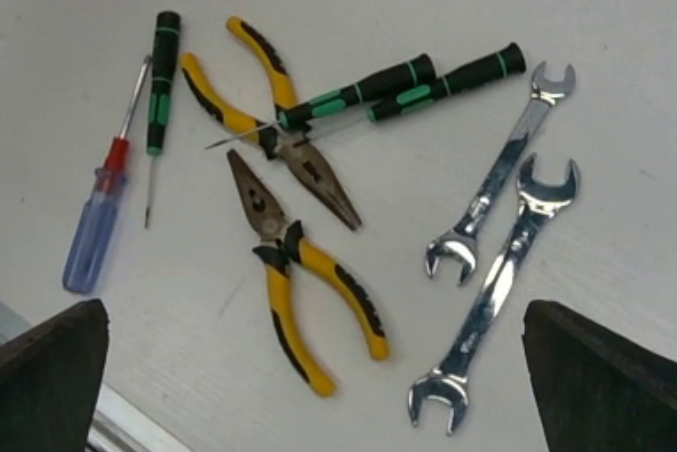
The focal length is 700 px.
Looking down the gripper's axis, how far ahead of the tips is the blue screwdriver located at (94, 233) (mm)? 202
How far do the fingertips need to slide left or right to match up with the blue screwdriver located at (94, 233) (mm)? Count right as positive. -139
